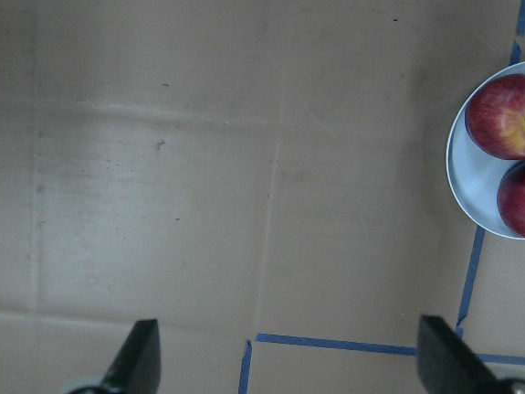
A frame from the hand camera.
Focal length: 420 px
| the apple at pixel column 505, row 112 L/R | right |
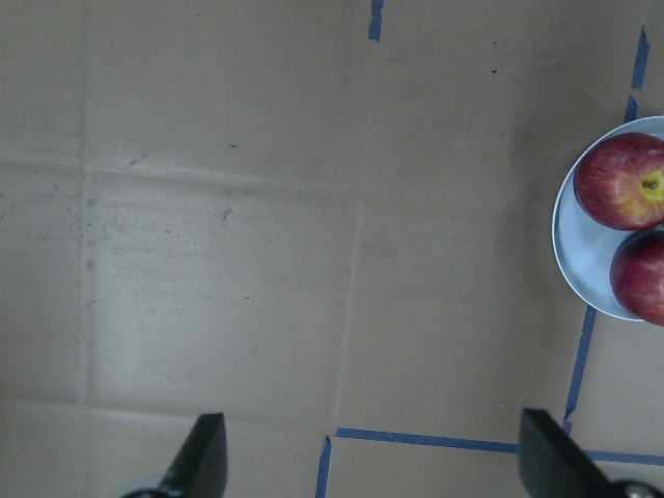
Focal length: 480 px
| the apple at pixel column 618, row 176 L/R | right |
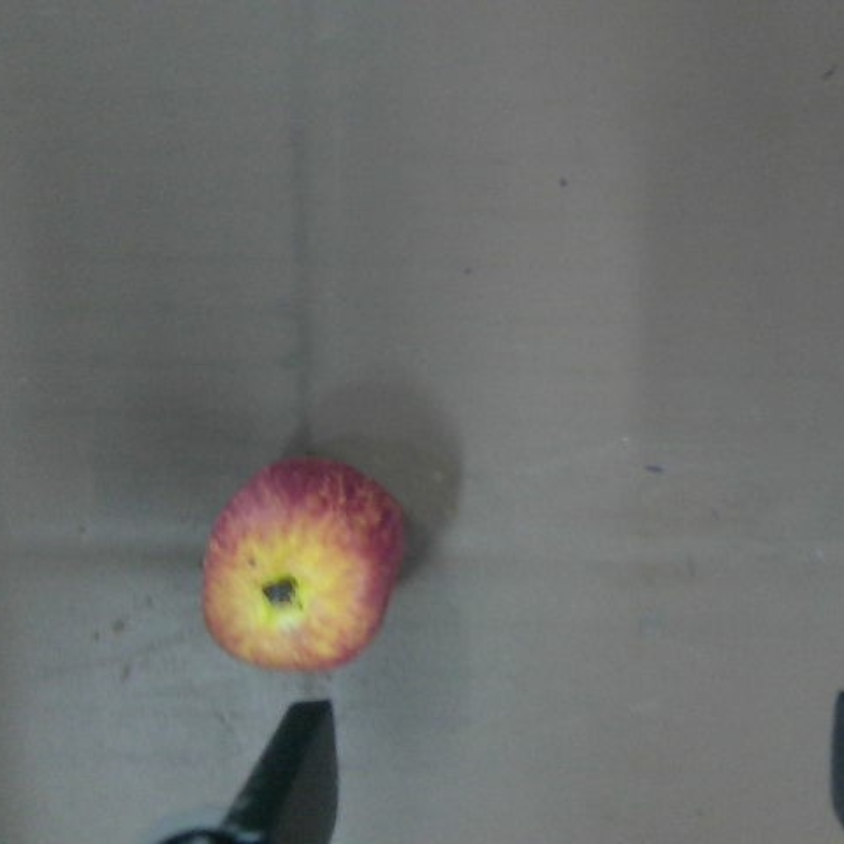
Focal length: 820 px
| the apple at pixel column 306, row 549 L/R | left |
